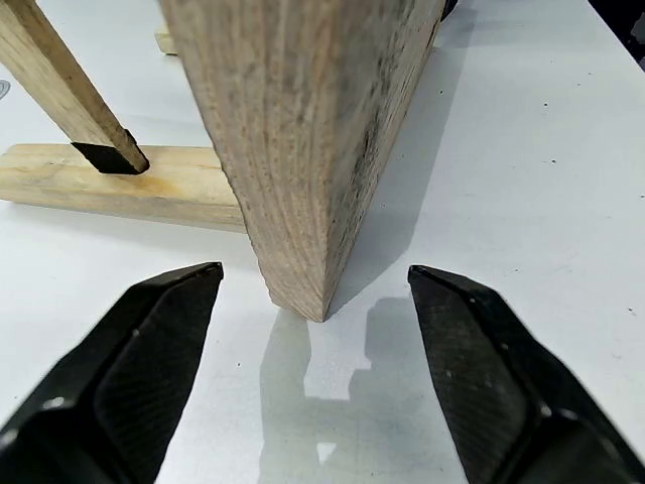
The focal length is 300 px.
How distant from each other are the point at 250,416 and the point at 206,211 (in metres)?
0.09

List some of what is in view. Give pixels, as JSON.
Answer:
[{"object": "thin crossbar", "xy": [60, 91]}]

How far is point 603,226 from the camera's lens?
145 millimetres

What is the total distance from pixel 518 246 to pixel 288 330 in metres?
0.11

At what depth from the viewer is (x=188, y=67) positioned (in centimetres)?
5.2

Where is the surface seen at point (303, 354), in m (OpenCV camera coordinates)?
(-0.008, 0.041, 0.128)

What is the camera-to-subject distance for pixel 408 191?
167mm

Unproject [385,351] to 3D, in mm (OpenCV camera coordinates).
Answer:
(26, 39, 125)

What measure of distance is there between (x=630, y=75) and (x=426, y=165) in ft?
0.54

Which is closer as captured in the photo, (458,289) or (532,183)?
(458,289)

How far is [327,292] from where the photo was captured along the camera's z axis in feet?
0.38

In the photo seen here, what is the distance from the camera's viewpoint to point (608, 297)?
5.04 inches

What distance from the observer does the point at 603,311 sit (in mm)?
126

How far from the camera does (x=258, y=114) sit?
5.3 cm

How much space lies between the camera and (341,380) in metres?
0.12

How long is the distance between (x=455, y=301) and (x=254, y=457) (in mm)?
92

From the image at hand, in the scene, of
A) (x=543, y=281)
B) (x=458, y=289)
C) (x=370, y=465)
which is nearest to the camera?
(x=458, y=289)

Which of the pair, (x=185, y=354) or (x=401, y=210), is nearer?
(x=185, y=354)
